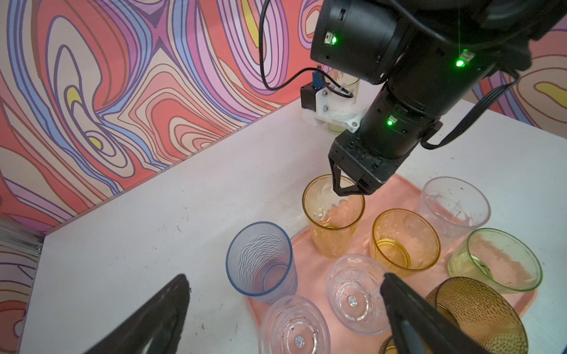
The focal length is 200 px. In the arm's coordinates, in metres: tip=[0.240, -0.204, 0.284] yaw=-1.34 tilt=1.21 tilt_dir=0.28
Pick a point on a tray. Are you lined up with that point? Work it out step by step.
Tray: at (310, 290)
Where the gripper would land if lowered straight down: (309, 339)
Error right in the image ≈ 0.008 m
Error up in the image ≈ 0.061 m
Image right, in the arm's axes = (cos(yaw), sin(yaw)) = (cos(-1.34), sin(-1.34)) = (0.229, -0.973)
Image up, in the arm's axes = (-sin(yaw), cos(yaw)) = (0.973, 0.229)
Move = error right * image right + error up * image up = 0.008 * (0.229, -0.973) + 0.061 * (0.973, 0.229) = (0.061, 0.006) m
Target = tip + move = (0.240, -0.204) + (0.061, 0.006) = (0.301, -0.198) m
Distance to move = sqrt(0.061^2 + 0.006^2) = 0.061 m
Lined up (within 0.02 m)? 0.061 >= 0.02, so no
